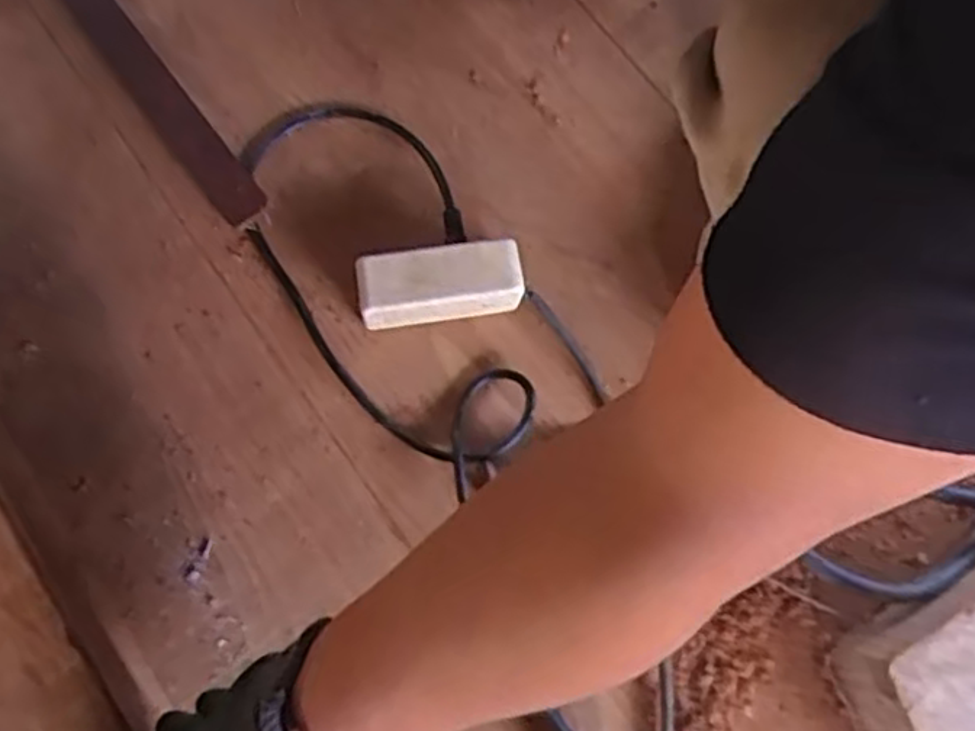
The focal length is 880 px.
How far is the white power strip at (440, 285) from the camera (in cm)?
60.1
